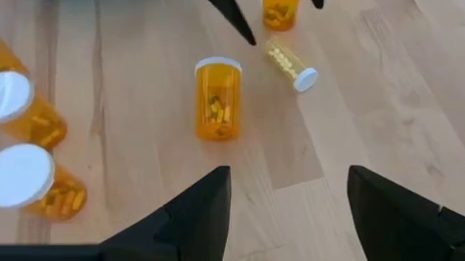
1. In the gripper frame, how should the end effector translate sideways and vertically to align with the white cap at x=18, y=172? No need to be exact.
Go 17 cm left and 5 cm down.
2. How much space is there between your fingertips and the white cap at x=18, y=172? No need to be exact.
20 cm in a straight line.
